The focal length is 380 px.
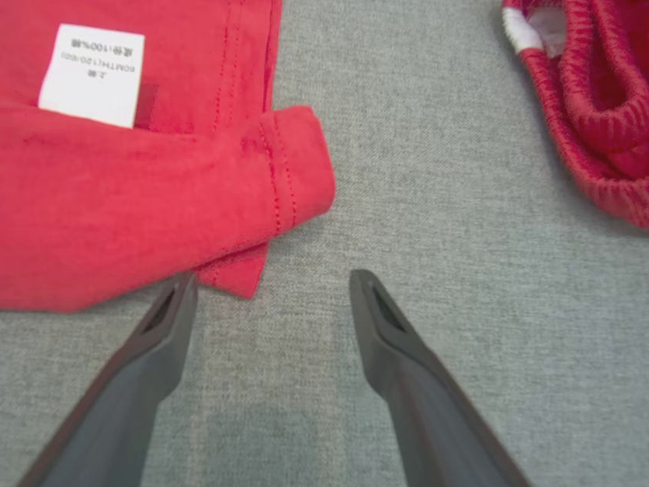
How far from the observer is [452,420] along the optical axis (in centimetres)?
7.0

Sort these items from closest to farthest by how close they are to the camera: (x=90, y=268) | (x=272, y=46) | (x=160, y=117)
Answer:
(x=90, y=268)
(x=160, y=117)
(x=272, y=46)

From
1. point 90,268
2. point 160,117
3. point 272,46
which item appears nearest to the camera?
point 90,268

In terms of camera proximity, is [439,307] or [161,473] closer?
[161,473]

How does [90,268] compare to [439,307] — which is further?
[439,307]

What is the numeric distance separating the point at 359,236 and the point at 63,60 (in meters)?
0.110

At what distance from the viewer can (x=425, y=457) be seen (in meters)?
0.068

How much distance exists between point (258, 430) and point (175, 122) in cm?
10.6

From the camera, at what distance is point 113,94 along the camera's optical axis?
0.109m

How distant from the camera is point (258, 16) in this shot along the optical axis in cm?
15.6

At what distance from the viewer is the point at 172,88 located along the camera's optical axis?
0.135 metres

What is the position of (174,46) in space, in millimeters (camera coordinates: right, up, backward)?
(-58, 77, -142)

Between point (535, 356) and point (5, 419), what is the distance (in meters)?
0.169

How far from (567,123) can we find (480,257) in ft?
0.221

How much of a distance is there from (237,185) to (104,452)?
0.077m

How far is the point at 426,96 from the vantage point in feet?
0.541

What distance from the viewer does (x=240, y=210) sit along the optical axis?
11.0 cm

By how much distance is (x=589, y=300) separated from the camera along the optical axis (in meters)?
0.152

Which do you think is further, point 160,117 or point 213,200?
point 160,117

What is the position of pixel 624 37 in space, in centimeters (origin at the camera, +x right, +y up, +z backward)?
(11.4, 7.9, -16.2)

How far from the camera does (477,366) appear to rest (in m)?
0.134

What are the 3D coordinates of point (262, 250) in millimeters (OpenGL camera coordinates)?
(-20, -2, -120)
